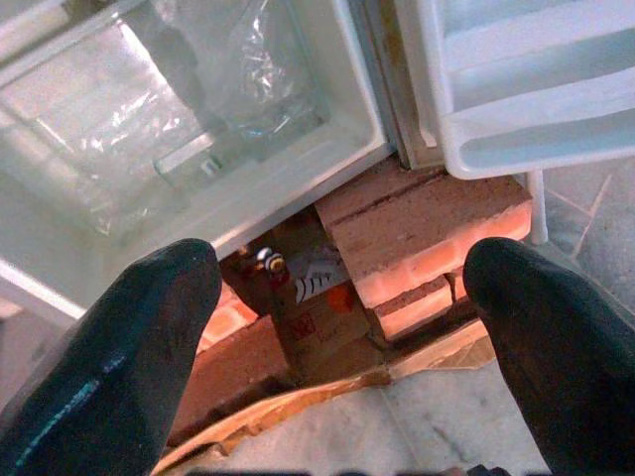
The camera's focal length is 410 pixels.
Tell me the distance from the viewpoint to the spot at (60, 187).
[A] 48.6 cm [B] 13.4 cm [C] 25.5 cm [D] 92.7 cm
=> [A]
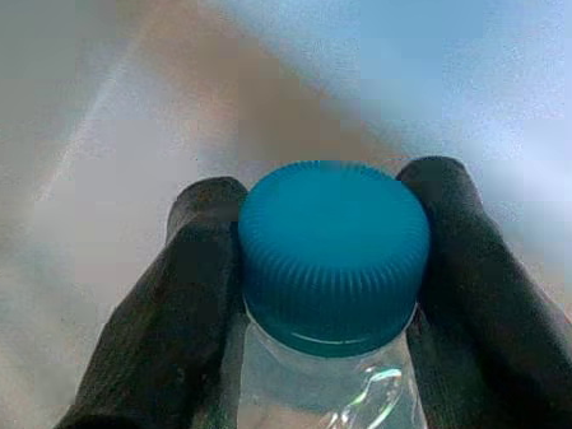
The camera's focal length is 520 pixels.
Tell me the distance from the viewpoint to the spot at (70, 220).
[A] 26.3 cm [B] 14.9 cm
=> [A]
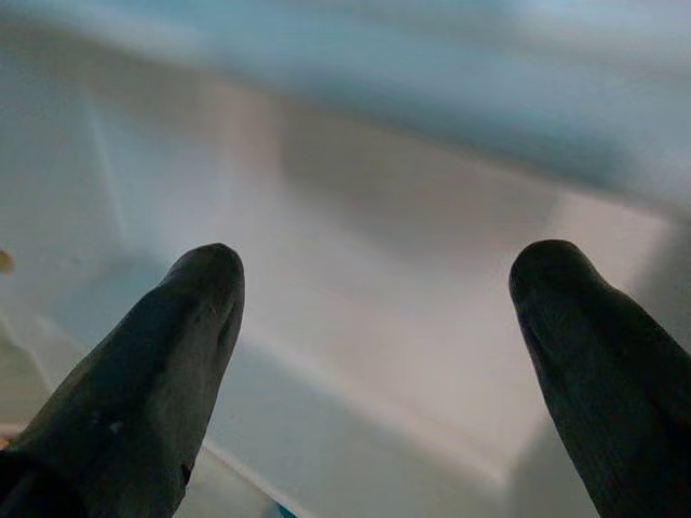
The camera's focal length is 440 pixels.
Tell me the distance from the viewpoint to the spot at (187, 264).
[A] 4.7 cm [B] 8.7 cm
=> [B]
